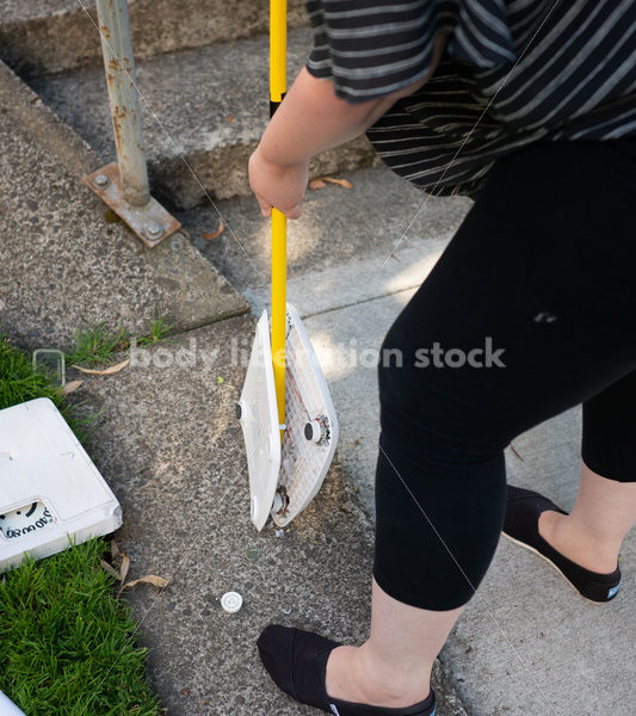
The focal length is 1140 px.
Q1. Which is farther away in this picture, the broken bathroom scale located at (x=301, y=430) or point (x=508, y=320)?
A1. broken bathroom scale located at (x=301, y=430)

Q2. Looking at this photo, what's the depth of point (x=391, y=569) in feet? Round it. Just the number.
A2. 4

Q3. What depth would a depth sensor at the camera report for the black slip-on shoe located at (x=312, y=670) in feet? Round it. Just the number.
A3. 4

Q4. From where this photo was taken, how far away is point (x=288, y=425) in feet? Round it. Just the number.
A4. 5

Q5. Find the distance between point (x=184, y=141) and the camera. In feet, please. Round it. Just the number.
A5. 6

